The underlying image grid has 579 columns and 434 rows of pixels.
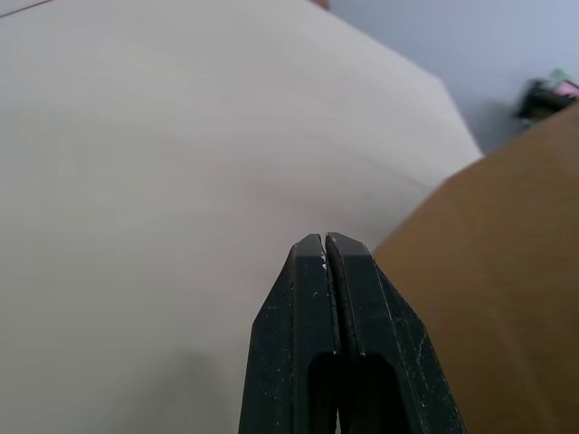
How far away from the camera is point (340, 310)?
66mm

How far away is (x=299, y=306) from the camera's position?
6.4 cm

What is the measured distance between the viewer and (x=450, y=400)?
0.176 ft

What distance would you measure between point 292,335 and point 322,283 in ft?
0.041

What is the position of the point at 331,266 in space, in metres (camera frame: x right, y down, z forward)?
(0.009, 0.011, 0.077)

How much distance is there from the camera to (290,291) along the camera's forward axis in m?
0.070

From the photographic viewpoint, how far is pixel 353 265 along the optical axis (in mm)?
72

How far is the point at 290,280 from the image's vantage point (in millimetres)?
72

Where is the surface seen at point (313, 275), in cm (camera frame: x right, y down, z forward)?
(0.5, 1.2, 7.0)

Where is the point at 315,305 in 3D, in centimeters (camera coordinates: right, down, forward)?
(0.5, 1.6, 6.4)

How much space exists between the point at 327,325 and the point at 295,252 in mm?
21

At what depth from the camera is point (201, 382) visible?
9.4 cm

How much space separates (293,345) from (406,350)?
0.061 feet

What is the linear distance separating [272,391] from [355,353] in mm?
14

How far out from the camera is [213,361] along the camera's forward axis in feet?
0.326

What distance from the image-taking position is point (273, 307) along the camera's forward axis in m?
0.067
